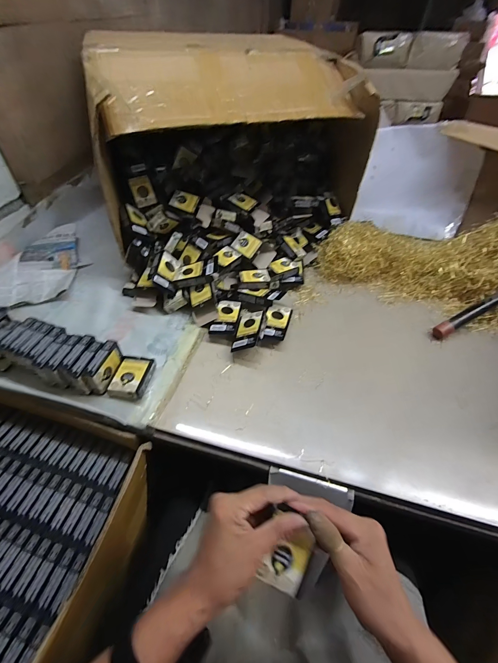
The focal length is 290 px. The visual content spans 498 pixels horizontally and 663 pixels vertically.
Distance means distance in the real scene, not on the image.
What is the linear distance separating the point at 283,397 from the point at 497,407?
356 mm

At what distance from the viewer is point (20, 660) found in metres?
0.337

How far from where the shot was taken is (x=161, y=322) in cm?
59.3

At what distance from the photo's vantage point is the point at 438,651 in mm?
244

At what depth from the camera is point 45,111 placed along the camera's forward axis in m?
0.671

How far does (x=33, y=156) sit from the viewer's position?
662 mm

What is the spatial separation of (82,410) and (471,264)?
0.823m

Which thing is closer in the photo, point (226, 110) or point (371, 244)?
point (226, 110)

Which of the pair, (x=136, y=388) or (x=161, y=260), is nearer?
(x=136, y=388)

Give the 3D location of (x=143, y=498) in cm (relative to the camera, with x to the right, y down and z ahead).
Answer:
(-17.9, 28.3, 49.4)

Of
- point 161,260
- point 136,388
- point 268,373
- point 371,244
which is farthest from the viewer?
point 371,244

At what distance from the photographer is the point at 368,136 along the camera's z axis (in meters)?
0.629

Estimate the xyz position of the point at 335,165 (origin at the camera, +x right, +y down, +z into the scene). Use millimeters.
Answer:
(220, -425, 743)

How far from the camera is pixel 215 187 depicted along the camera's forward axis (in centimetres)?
72.6

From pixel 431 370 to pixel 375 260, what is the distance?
295 mm

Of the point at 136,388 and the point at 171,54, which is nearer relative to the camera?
the point at 136,388

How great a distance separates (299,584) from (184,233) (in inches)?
25.85

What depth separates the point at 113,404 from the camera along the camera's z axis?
1.528 feet

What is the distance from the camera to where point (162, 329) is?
580 mm

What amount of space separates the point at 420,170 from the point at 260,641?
3.673ft

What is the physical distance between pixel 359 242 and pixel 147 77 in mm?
534

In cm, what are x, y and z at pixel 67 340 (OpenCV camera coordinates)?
(-30.1, 1.5, 48.3)

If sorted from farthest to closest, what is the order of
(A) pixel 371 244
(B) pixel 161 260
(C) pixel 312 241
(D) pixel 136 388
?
(C) pixel 312 241
(A) pixel 371 244
(B) pixel 161 260
(D) pixel 136 388
